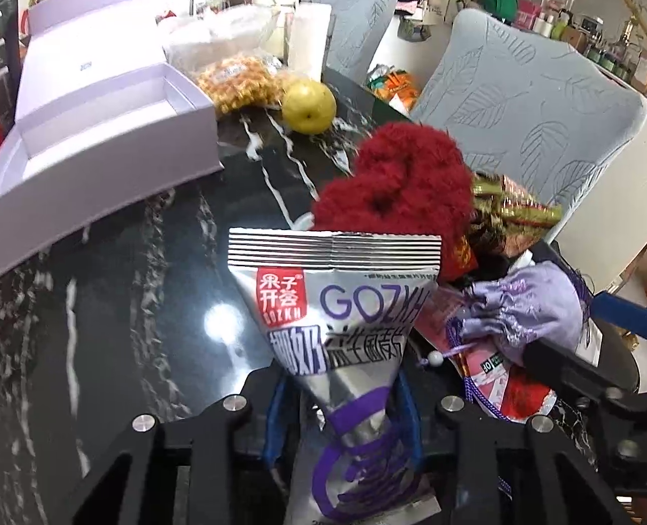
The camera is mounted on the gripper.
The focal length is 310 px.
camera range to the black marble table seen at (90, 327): 5.3 in.
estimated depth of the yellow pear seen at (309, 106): 9.9 in.
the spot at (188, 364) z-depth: 5.2 in.
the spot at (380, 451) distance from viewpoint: 2.8 in.
